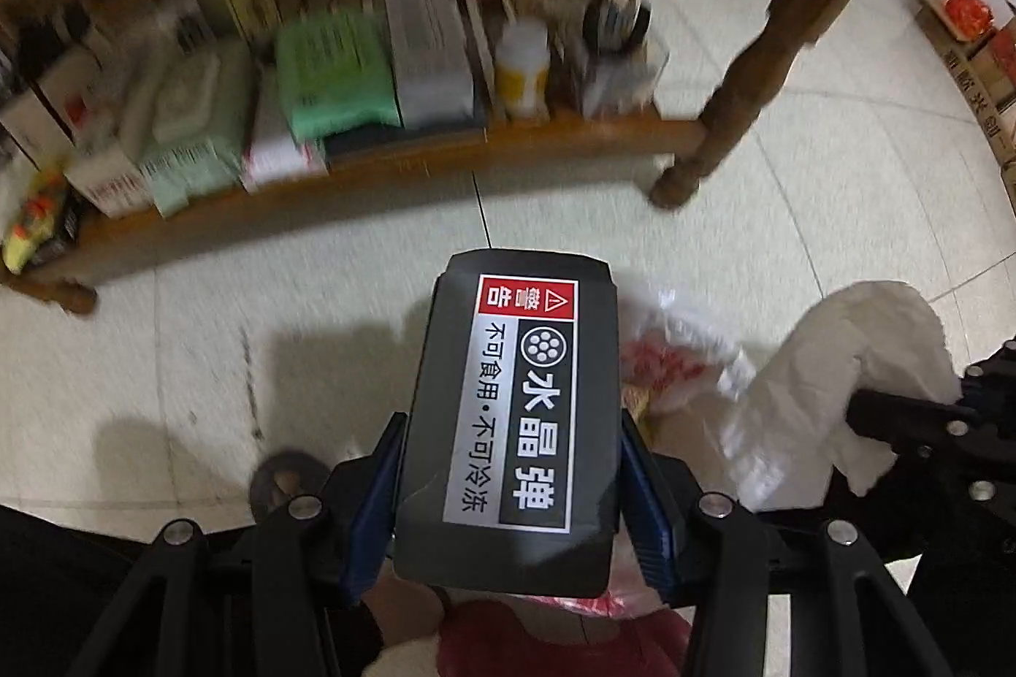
I'd like to know the width of the black box @ <507, 499>. (in centimeters) No need to be exact.
5
So how far away from us is the black box @ <507, 499> in this picture, in centimeters? No need to be exact.
9
